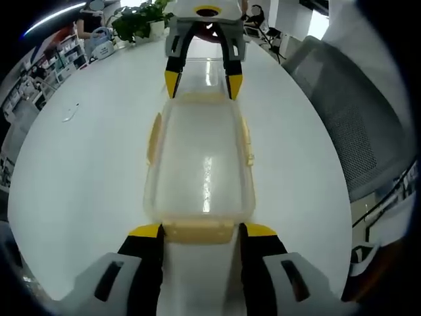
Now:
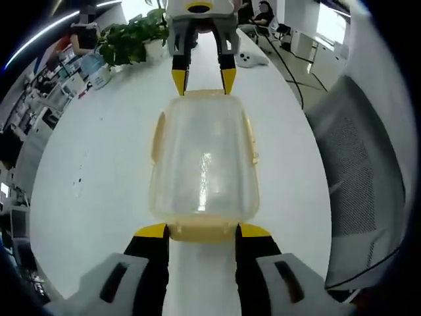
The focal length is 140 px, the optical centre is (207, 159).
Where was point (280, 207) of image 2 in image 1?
[267, 96]
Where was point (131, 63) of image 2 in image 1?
[134, 40]
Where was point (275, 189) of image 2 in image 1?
[259, 87]
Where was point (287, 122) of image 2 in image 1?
[265, 64]
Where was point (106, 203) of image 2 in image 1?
[101, 106]
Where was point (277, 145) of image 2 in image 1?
[257, 70]
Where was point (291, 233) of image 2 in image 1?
[285, 115]
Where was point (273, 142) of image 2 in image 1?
[253, 68]
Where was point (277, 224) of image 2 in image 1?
[268, 105]
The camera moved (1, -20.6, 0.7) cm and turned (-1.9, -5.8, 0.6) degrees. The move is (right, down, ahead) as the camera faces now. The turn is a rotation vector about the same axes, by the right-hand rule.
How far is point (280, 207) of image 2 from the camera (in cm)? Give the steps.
Same point in image 1: (267, 96)
Lens distortion: too large to triangulate
Depth by eye ≈ 20.1 cm
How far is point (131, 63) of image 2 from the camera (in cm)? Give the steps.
Same point in image 1: (134, 40)
Lens distortion: too large to triangulate
Depth by eye ≈ 50.7 cm
